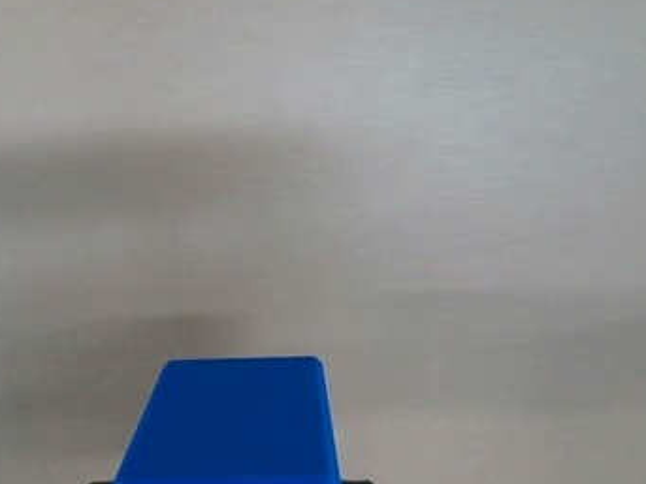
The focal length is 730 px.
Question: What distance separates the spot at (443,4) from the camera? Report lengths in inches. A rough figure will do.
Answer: 11in

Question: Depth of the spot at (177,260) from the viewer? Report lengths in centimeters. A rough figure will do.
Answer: 29cm

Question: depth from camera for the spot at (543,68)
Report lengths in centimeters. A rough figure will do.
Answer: 29cm

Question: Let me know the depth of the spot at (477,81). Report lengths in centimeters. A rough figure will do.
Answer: 29cm

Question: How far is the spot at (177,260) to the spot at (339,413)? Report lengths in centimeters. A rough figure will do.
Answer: 9cm

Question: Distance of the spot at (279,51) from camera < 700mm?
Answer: Yes

